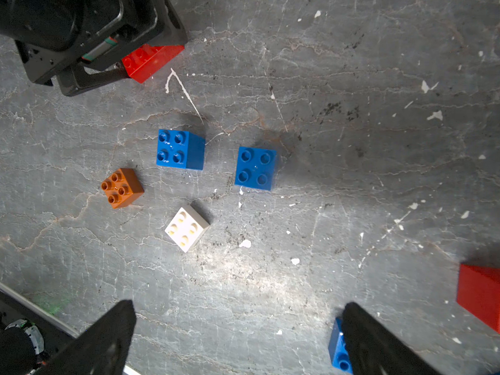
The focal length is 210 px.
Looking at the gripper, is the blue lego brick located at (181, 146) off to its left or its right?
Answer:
Left!
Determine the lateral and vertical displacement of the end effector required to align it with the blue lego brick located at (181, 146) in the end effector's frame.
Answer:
The in-plane displacement from the gripper axis to the blue lego brick located at (181, 146) amounts to 2.2 inches left and 1.3 inches up.
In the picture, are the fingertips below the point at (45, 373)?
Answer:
No.
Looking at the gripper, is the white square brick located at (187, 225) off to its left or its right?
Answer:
Left!
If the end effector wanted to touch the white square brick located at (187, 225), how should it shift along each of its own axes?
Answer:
Move 2.2 inches left, 1.5 inches down and 4.5 inches forward.
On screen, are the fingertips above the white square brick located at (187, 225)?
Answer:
No.
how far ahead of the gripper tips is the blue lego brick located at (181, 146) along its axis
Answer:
Around 5.0 inches to go.
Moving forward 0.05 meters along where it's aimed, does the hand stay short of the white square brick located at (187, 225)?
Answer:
Yes.
